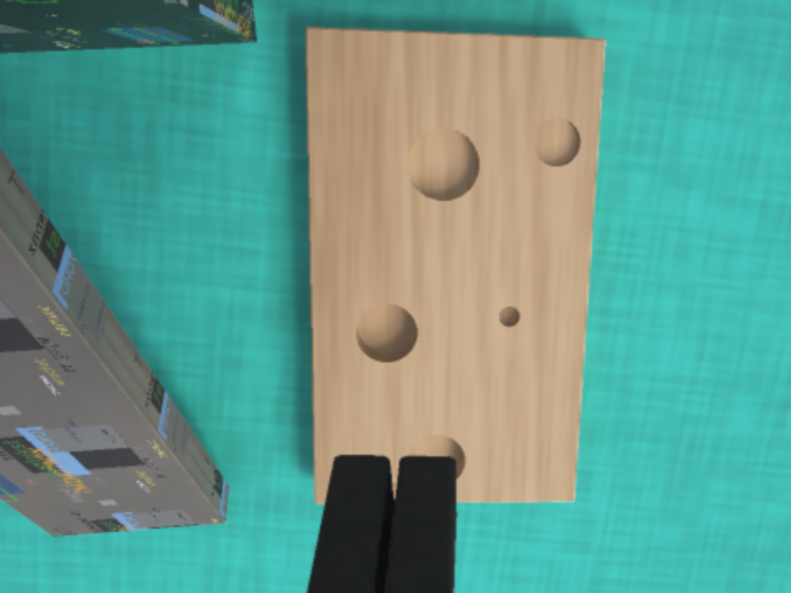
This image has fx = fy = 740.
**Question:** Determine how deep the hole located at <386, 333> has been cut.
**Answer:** Approx. 8 millimetres.

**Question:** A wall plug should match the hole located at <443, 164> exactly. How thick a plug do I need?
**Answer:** Approx. 19 millimetres.

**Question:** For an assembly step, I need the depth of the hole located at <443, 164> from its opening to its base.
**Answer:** Approx. 6 millimetres.

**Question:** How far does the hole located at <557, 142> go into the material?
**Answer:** Approx. 3 millimetres.

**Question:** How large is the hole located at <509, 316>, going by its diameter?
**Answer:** Approx. 6 millimetres.

